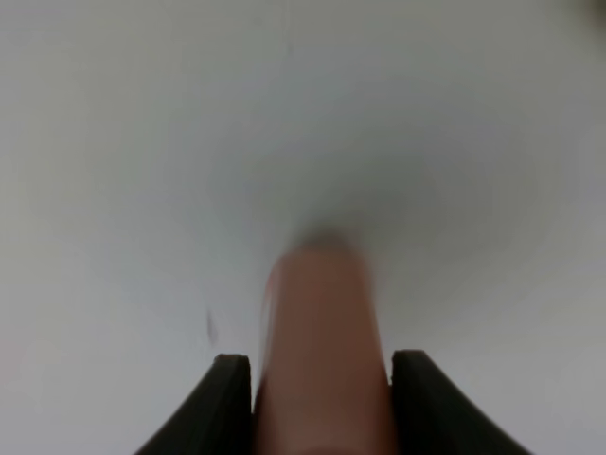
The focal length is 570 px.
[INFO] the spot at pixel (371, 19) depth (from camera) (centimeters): 16.1
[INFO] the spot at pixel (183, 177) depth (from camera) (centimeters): 18.6
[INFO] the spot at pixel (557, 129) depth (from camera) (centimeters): 16.3
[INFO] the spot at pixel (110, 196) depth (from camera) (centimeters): 19.3
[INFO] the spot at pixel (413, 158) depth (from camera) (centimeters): 17.3
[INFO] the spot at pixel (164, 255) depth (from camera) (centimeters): 19.8
